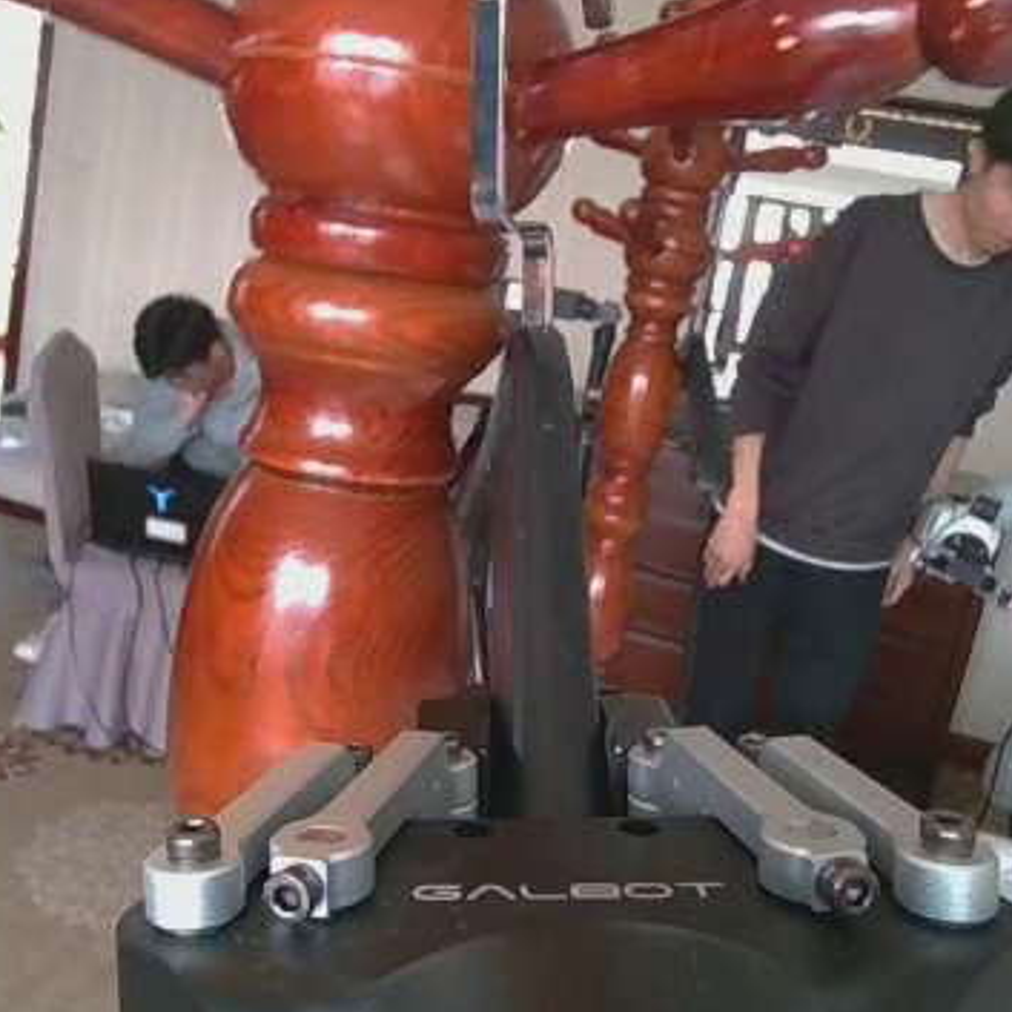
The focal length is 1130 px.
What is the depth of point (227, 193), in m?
3.85
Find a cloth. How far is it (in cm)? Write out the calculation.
Pixel: (821, 612)
Opposite edges: (694, 637), (867, 662)
Apparent size = √((867 - 694)² + (662 - 637)²) = 175 px
Actual size ≈ 32.2 cm
Distance = focal length · actual size / apparent size = 1130 · 32.2 / 175 = 207.9 cm
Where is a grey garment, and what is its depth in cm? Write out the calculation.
Pixel: (884, 345)
Opposite edges: (769, 538), (939, 249)
Apparent size = √((939 - 769)² + (538 - 249)²) = 335 px
Actual size ≈ 56.7 cm
Distance = focal length · actual size / apparent size = 1130 · 56.7 / 335 = 191.3 cm
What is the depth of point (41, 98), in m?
4.01
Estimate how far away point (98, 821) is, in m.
2.34
